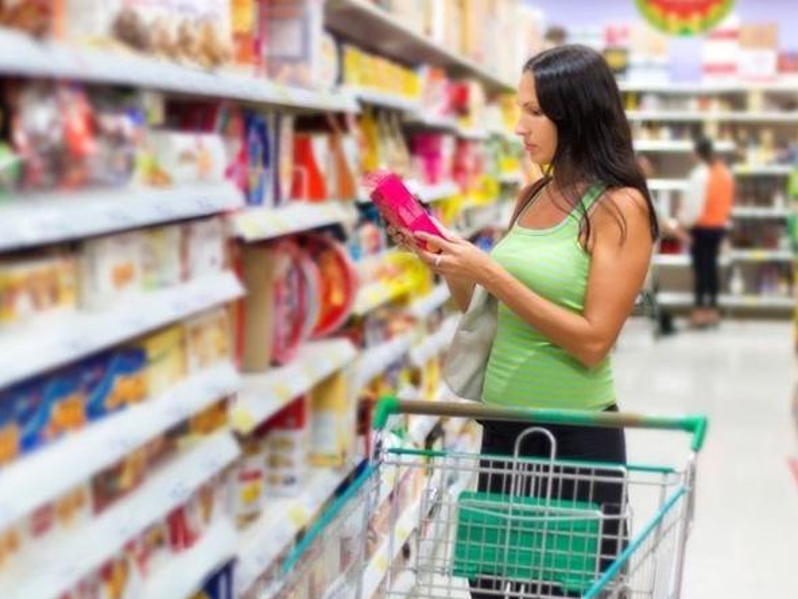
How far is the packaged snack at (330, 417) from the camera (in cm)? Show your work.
Edge pixels: (338, 371), (336, 466)
Actual size ≈ 25.7 cm
Apparent size = √((338 − 336)² + (466 − 371)²) = 95 px
Focal length ≈ 1360 px
Depth = focal length × actual size / apparent size = 1360 × 25.7 / 95 = 367.9 cm
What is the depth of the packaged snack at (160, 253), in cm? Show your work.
Edge pixels: (163, 226), (163, 287)
Actual size ≈ 10.6 cm
Apparent size = 287 − 226 = 61 px
Depth = focal length × actual size / apparent size = 1360 × 10.6 / 61 = 236.3 cm
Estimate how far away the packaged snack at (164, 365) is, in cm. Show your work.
Edge pixels: (161, 330), (168, 387)
Actual size ≈ 10.0 cm
Apparent size = √((168 − 161)² + (387 − 330)²) = 57 px
Depth = focal length × actual size / apparent size = 1360 × 10.0 / 57 = 238.6 cm
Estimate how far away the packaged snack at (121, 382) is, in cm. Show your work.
Edge pixels: (141, 347), (89, 419)
Actual size ≈ 14.0 cm
Apparent size = √((141 − 89)² + (419 − 347)²) = 89 px
Depth = focal length × actual size / apparent size = 1360 × 14.0 / 89 = 213.9 cm
